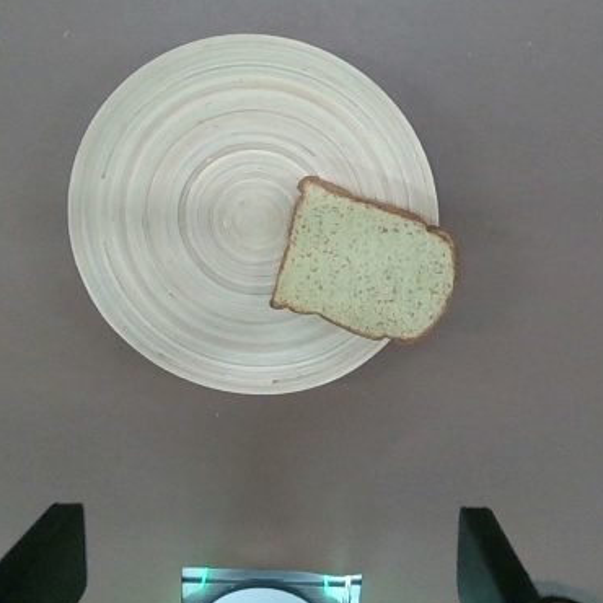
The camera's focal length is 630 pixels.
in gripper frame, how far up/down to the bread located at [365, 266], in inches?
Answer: up: 1.7 inches
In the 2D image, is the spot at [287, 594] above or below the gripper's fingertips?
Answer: below
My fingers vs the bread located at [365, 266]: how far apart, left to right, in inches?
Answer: right: 2.0 inches
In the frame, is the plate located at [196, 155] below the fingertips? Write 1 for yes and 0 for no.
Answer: 0
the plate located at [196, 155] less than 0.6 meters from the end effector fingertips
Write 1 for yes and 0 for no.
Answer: 1
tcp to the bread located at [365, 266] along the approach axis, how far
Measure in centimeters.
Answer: about 35.4 centimeters
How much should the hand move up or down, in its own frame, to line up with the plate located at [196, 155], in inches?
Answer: up: 5.2 inches
